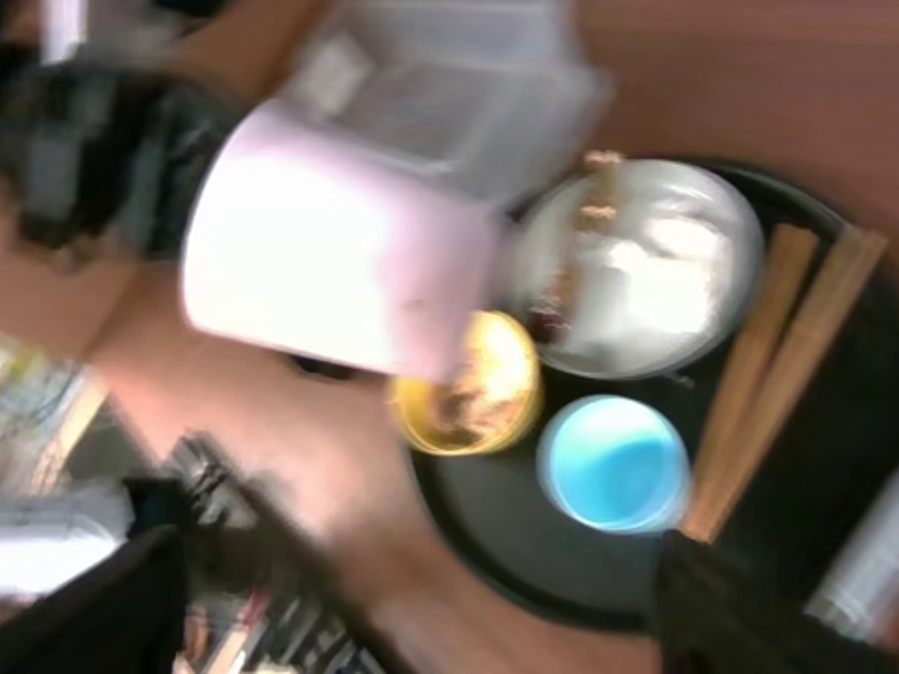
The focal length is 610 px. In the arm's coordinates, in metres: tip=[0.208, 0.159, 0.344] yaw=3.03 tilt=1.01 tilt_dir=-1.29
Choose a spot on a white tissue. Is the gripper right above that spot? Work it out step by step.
White tissue: pixel (665, 253)
Where the gripper would land: (725, 623)
Gap right in the image ≈ 0.014 m, after correcting for the viewing angle (in raw pixels, the point is left of the landing spot)
Gap up in the image ≈ 0.240 m
Image right, in the arm's axes = (cos(yaw), sin(yaw)) = (cos(3.03), sin(3.03)) = (-0.994, 0.111)
Image up, in the arm's axes = (-sin(yaw), cos(yaw)) = (-0.111, -0.994)
Move = gap right × image right + gap up × image up = 0.014 × (-0.994, 0.111) + 0.240 × (-0.111, -0.994) = (-0.041, -0.237) m
Goal = tip + move = (0.208, 0.159) + (-0.041, -0.237) = (0.167, -0.078) m
Distance to move = √((-0.041)² + (-0.237)²) = 0.241 m
Lined up (within 0.02 m)? 0.241 ≥ 0.02, so no
